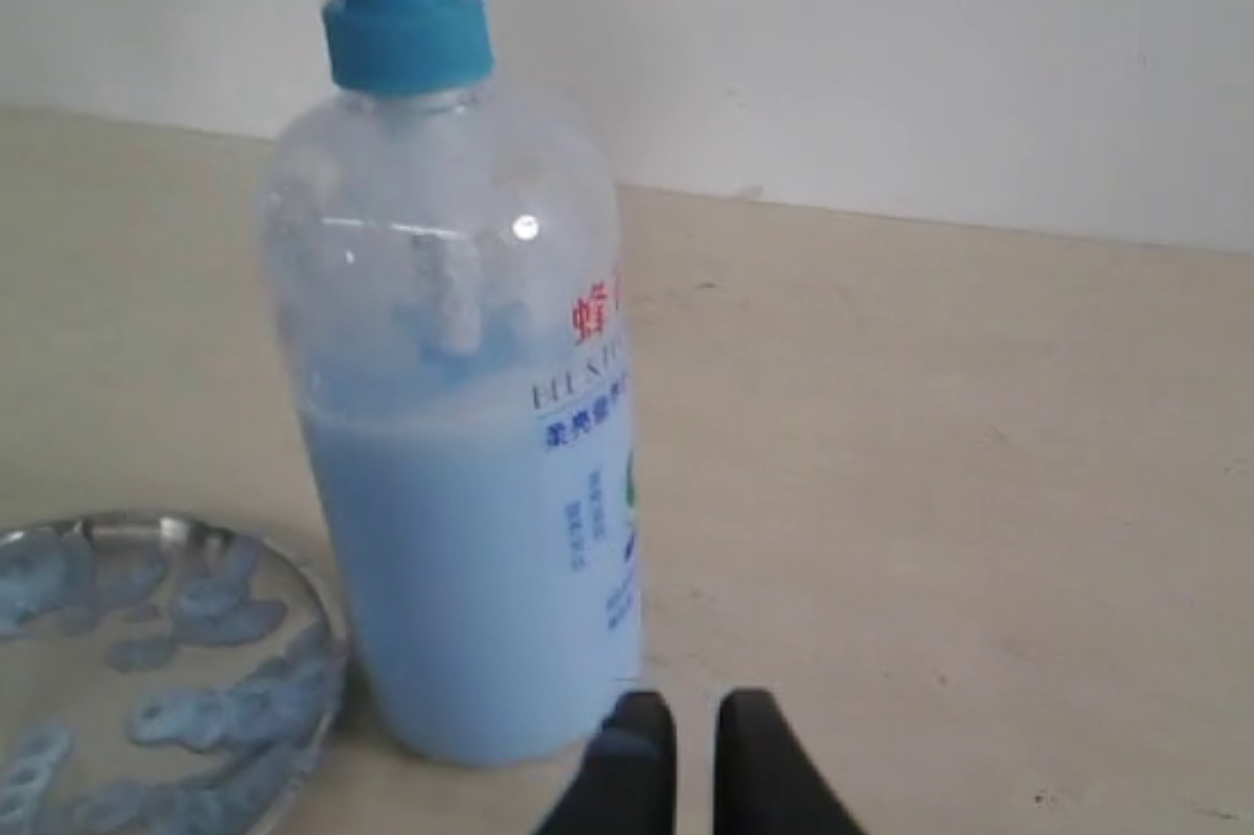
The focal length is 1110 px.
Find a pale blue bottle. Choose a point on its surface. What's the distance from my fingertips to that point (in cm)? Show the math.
Where the fingertips would meet: at (700, 769), depth ≈ 12.0 cm
Pale blue bottle: at (440, 222), depth ≈ 23.9 cm
Ahead = object depth − fingertip depth = 23.9 − 12.0 = 11.9 cm
Right of the fingertips ≈ -5.6 cm
Down from the fingertips ≈ -8.5 cm
Straight-line distance = √(ahead² + right² + down²) = √(11.9² + (-5.6)² + (-8.5)²) = 15.7 cm
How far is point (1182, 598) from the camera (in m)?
0.369
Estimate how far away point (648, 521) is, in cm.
41.2
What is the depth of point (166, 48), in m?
0.743
